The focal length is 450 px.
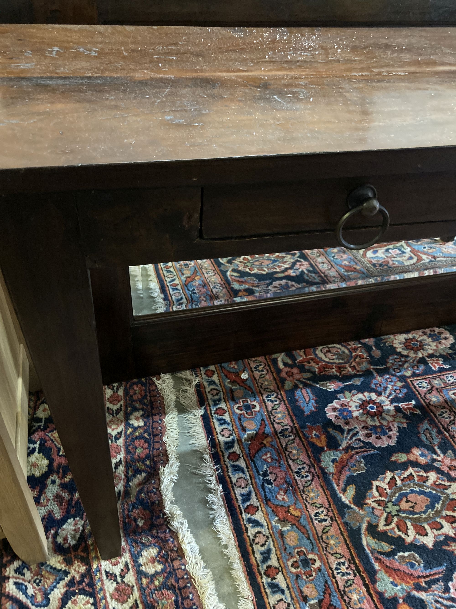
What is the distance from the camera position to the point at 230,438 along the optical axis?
3.72ft

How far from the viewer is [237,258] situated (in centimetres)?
131

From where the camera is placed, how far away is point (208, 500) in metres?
1.00

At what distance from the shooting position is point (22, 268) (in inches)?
20.1

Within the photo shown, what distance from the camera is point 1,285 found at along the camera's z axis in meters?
0.99

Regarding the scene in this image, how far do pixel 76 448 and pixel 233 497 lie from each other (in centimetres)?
44

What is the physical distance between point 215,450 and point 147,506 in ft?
0.66

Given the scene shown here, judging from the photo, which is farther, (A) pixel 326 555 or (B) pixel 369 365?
(B) pixel 369 365

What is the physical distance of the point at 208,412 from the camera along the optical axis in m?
1.19

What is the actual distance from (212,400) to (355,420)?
38cm

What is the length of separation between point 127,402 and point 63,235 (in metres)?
0.78

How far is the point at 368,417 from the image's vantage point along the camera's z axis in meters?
1.20

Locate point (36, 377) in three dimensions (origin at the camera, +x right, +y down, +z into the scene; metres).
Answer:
(-0.50, 0.19, 1.19)

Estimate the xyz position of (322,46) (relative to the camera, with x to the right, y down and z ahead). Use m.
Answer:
(0.17, -0.47, 0.82)

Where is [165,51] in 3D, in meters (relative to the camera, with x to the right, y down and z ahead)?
(-0.10, -0.42, 0.75)

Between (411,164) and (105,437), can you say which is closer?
(411,164)

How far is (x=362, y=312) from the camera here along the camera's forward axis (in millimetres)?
1393

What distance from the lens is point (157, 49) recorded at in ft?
2.46

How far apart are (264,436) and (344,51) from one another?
862 millimetres

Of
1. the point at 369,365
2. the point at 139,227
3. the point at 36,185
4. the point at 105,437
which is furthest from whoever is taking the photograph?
the point at 369,365

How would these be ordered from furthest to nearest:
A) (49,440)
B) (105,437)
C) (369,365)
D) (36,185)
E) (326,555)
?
1. (369,365)
2. (49,440)
3. (326,555)
4. (105,437)
5. (36,185)

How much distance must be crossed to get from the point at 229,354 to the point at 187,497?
1.42ft

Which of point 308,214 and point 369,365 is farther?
point 369,365
